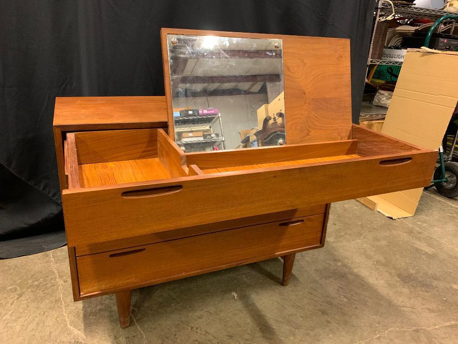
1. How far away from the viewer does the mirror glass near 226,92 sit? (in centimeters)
I'd estimate 123.4 cm.
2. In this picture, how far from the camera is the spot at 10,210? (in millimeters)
Roughly 1660 mm from the viewpoint.
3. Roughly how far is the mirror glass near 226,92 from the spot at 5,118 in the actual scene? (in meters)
~0.813 m
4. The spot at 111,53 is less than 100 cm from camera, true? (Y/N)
N
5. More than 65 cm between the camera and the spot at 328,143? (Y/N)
Y
